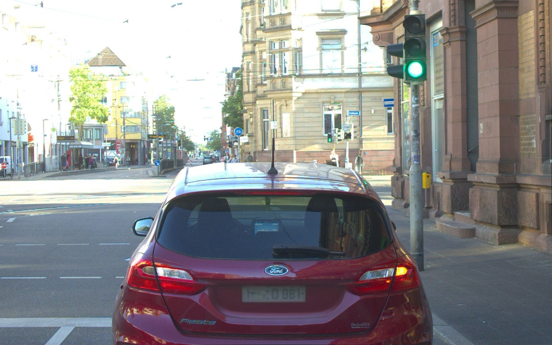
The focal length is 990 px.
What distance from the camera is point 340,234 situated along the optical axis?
15.5 feet

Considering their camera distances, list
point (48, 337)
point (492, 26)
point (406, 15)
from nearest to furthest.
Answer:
1. point (48, 337)
2. point (492, 26)
3. point (406, 15)

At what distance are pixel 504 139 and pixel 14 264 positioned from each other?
7235 millimetres

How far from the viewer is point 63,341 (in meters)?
8.10

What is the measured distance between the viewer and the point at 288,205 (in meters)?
4.90

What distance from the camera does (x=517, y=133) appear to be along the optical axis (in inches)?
563

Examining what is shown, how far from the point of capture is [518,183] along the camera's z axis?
14.2 metres

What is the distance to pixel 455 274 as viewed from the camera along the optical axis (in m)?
12.0

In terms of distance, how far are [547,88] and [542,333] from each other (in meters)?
6.19

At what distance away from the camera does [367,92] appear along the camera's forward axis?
62.3 m

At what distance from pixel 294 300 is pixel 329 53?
58451mm

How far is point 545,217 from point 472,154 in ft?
12.5

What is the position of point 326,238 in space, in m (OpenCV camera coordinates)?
(0.25, 0.33, 4.77)

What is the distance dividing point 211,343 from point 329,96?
191ft

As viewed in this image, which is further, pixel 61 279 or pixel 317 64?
pixel 317 64

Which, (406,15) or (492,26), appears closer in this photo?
(492,26)

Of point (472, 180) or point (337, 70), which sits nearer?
point (472, 180)

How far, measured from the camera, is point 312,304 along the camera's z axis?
15.3 feet

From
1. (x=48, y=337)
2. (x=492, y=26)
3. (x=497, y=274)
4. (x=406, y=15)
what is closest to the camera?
(x=48, y=337)

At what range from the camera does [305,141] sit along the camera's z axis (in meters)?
62.7

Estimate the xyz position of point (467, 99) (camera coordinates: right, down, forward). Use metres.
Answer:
(3.36, -1.21, 17.09)

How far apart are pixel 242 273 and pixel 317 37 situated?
192 feet

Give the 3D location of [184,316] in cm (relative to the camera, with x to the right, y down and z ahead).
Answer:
(-42, 69, 465)
